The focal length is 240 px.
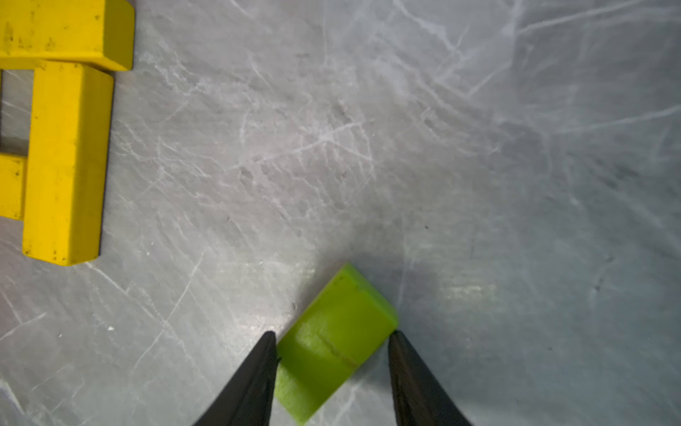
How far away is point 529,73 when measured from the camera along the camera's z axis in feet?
0.298

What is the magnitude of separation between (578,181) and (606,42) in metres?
0.047

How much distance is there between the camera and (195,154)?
4.62 inches

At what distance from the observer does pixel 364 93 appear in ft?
0.334

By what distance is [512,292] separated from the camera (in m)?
0.094

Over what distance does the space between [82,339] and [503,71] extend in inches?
9.55

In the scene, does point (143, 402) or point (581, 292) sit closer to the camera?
point (581, 292)

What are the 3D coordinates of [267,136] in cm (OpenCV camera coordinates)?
(-3.1, -3.1, 11.0)

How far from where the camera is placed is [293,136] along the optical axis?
0.108 m

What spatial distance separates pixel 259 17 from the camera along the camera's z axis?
0.358 feet

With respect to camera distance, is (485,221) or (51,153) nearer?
(485,221)

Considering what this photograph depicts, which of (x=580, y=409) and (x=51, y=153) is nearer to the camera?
(x=580, y=409)

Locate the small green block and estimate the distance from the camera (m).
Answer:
[331, 354], 0.093 m

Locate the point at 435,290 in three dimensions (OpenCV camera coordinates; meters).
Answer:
(0.043, 0.032, 0.099)

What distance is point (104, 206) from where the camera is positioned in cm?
12.8

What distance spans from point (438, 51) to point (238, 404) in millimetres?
131

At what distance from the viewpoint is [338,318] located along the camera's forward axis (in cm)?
9.2

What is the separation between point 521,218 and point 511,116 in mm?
37
